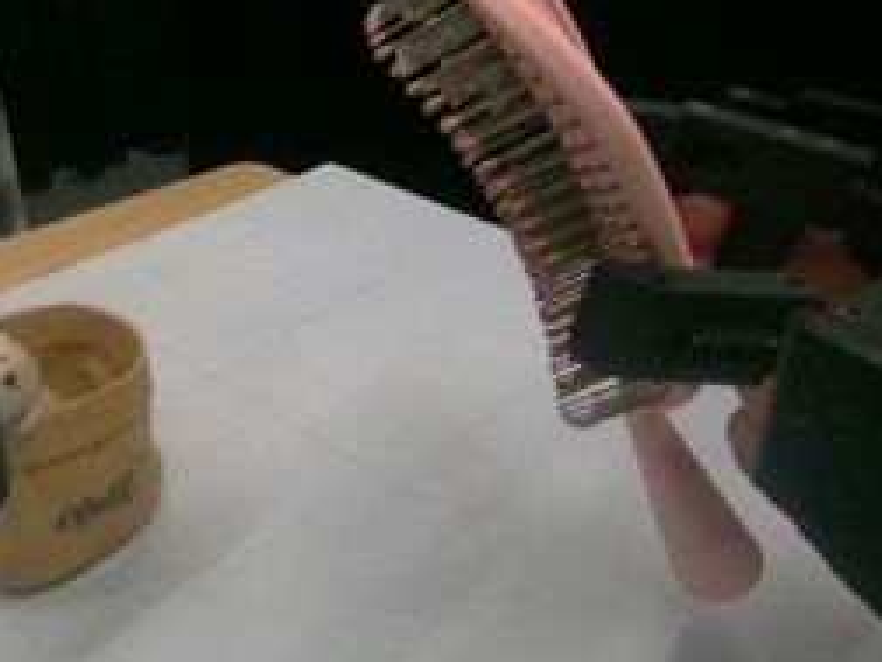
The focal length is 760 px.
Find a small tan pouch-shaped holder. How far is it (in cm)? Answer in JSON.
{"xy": [82, 450], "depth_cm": 25.6}
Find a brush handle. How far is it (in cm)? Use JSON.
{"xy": [715, 558], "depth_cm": 23.9}
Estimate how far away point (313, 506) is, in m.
0.33
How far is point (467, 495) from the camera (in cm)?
33.7
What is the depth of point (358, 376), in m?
0.41
